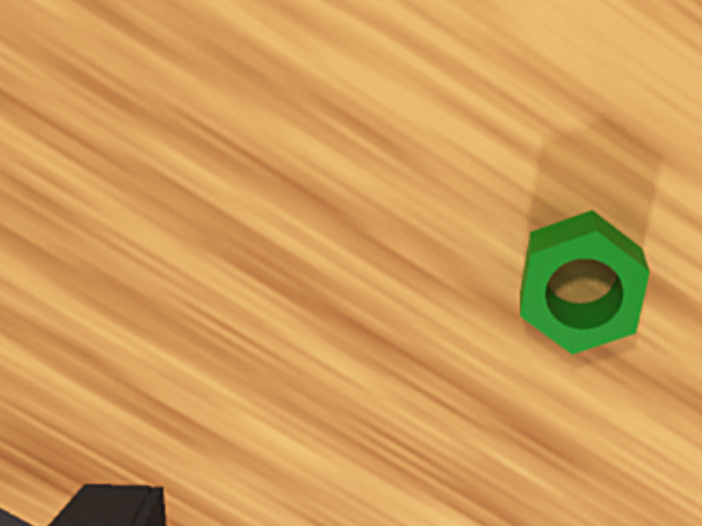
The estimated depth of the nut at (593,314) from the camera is 273 mm.
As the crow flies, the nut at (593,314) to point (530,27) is 81 mm.
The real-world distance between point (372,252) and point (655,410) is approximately 97 mm.
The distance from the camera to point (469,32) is 257 mm.
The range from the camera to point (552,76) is 258 mm.
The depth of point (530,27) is 254 mm.
